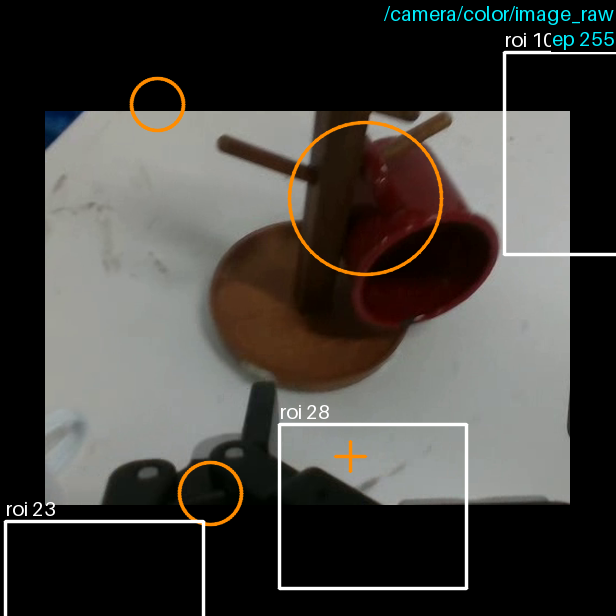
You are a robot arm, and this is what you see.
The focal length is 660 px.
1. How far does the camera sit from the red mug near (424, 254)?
It's about 45.9cm away.
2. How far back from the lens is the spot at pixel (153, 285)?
About 49.1cm from the camera.
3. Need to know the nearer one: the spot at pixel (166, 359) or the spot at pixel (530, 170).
It looks like the spot at pixel (166, 359) is nearer.
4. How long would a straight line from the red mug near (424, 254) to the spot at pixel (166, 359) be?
Roughly 19.3cm.
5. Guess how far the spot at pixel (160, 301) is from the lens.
Its depth is about 48.3cm.
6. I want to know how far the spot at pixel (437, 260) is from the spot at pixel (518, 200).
18.4cm or so.
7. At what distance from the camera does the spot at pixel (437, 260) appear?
Roughly 45.4cm.
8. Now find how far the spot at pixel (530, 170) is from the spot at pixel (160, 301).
About 36.7cm.
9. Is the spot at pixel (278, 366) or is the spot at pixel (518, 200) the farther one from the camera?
The spot at pixel (518, 200) is more distant.
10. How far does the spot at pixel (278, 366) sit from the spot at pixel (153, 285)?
Roughly 12.0cm.
